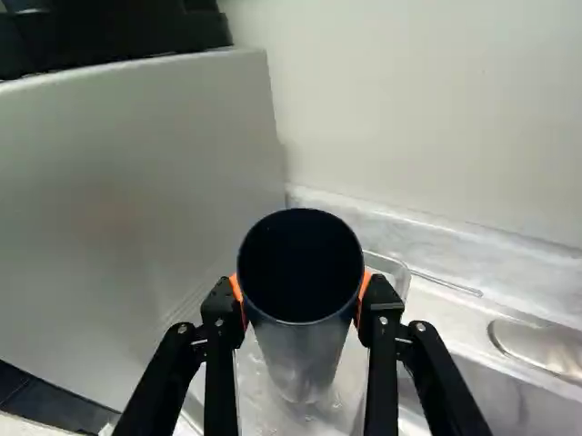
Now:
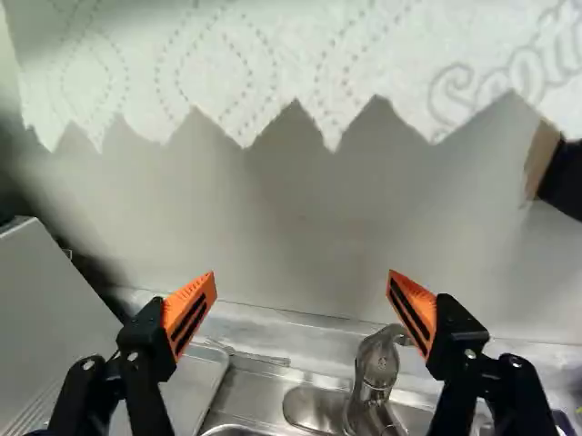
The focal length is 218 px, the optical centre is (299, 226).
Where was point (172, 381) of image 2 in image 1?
hidden
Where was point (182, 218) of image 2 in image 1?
[428, 73]
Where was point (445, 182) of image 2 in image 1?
out of view
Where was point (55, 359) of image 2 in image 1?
[247, 223]
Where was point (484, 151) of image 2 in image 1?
out of view
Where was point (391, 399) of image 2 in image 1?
out of view
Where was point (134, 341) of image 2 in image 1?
on the gripper
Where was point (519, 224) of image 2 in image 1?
out of view
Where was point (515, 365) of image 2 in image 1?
on the gripper
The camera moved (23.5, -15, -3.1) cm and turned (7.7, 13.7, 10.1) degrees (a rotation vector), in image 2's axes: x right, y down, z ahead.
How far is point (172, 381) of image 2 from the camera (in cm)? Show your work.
Same point in image 1: hidden, so can't triangulate
Depth ≈ 40.4 cm
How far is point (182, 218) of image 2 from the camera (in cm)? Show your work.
Same point in image 1: (428, 73)
Lens distortion: small
Corrected for the turn = (428, 73) rotated by (-7.7, -13.7, -10.1) degrees = (338, 111)
Disparity in x = 338 - 182 = 156 px
Pixels from centre = 338 - 299 = 39 px
Depth = (focal length * move right - pixels from centre * move ahead) / disparity = (218 * 23.5 - 39 * (-3.1)) / 156 = (5123 - (-120.9)) / 156 = 5243.9 / 156 = 33.6 cm
